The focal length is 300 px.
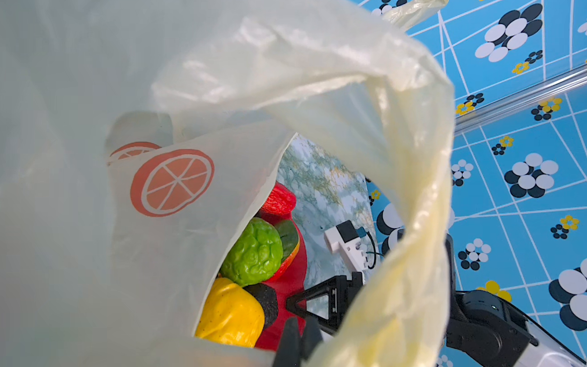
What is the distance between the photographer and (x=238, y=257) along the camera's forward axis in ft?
1.00

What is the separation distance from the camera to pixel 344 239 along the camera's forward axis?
1.502 ft

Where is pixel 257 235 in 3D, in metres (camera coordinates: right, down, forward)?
(-0.036, 0.048, 0.315)

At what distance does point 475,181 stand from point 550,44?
0.34m

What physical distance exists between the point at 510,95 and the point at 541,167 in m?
0.20

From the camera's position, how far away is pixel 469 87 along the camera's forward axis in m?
0.77

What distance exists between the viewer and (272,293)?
378 millimetres

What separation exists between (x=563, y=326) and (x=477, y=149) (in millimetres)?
419

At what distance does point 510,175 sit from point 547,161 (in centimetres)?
8.5

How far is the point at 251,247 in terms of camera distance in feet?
1.01

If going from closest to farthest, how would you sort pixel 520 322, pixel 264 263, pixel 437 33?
pixel 264 263 → pixel 520 322 → pixel 437 33

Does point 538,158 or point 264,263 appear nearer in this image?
point 264,263

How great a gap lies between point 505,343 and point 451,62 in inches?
22.51

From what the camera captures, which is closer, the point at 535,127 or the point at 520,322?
the point at 520,322

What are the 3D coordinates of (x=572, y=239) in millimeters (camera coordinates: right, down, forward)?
(619, 116, 672)

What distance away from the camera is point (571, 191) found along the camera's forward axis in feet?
2.27

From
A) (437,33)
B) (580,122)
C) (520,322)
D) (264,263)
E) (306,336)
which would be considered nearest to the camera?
(306,336)

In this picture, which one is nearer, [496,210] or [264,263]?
[264,263]

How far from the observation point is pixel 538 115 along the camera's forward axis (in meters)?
0.78

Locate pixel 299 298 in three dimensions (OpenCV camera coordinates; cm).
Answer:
(0.9, 13.8, 41.0)

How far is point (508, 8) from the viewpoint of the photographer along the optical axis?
586 millimetres

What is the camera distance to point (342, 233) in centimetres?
46.3

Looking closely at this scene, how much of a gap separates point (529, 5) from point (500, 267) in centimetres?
54.8
